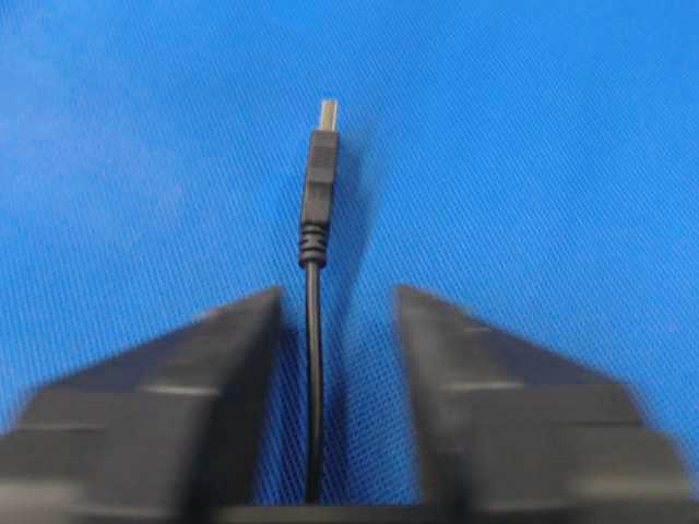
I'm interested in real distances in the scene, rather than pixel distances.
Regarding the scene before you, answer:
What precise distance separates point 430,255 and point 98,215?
8.7cm

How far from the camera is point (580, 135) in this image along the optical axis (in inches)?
7.89

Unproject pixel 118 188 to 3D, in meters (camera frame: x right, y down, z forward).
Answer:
(-0.060, -0.022, 0.189)

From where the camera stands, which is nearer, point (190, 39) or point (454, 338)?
point (454, 338)

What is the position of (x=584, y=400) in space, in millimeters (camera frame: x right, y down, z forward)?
(30, 16, 89)

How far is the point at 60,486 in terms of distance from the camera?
78 mm

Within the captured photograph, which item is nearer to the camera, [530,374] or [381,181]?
[530,374]

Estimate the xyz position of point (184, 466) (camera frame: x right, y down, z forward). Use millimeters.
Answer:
(-20, 24, 89)

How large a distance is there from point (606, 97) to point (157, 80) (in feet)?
0.430

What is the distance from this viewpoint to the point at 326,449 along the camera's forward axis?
0.157 metres

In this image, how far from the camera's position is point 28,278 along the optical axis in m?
0.175

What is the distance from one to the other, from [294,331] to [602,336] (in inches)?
2.92

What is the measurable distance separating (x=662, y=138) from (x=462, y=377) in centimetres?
13.5

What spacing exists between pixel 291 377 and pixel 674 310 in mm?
96

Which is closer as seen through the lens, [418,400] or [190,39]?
[418,400]

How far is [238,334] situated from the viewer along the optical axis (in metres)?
0.119

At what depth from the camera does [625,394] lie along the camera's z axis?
0.090 metres

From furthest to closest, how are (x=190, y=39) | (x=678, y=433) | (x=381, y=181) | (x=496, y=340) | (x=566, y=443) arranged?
1. (x=190, y=39)
2. (x=381, y=181)
3. (x=678, y=433)
4. (x=496, y=340)
5. (x=566, y=443)

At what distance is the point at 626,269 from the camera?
0.592 ft

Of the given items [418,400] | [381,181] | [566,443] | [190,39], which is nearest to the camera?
[566,443]

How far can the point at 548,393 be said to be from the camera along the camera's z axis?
9.2cm

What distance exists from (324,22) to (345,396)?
0.394 ft

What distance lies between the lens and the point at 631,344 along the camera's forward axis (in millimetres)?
171
